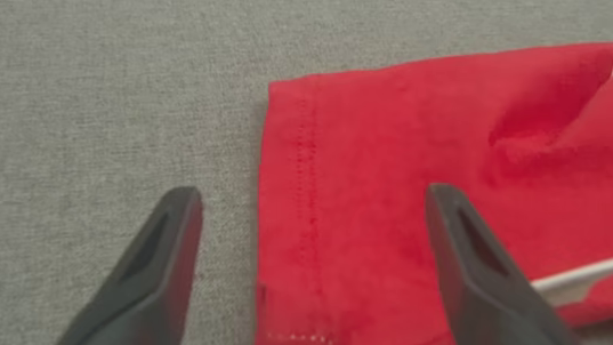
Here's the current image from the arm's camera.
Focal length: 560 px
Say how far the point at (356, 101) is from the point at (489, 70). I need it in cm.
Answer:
~5.1 cm
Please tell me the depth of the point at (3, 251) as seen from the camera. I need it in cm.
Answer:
~15.1 cm
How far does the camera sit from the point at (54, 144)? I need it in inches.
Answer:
~7.1 in
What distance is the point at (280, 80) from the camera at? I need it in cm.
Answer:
~21.8 cm
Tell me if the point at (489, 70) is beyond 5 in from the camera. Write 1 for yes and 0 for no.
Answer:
1
